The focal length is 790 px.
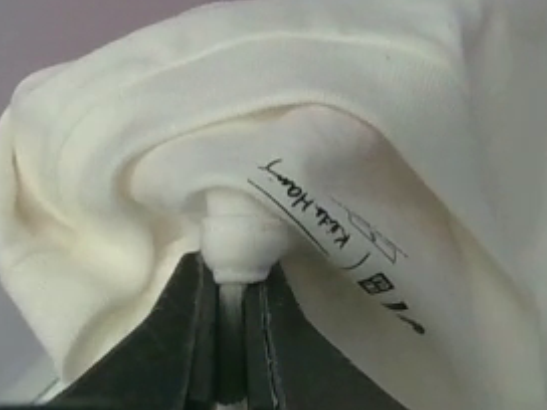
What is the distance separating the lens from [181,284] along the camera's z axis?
0.125 metres

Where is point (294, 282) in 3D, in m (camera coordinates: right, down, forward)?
(0.004, 0.013, 0.139)

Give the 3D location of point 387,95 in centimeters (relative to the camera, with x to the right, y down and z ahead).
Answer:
(2.0, -2.0, 14.2)

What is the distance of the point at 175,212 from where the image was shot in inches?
5.36

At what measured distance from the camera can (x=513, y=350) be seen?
159 millimetres

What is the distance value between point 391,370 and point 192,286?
0.045 m

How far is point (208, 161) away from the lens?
13.3 cm

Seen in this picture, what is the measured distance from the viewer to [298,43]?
0.467ft

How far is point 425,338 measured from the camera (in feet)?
0.487

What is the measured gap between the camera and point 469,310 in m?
0.155

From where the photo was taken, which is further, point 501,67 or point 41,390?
point 41,390

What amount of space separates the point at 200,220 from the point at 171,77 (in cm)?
2.7

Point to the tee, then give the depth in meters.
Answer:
(445, 149), 0.146 meters

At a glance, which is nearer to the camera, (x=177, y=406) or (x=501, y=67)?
(x=177, y=406)

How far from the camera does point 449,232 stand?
0.509ft

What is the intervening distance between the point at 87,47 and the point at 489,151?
0.310 m

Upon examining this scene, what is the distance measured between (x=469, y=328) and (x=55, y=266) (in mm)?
80

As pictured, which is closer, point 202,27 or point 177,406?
point 177,406
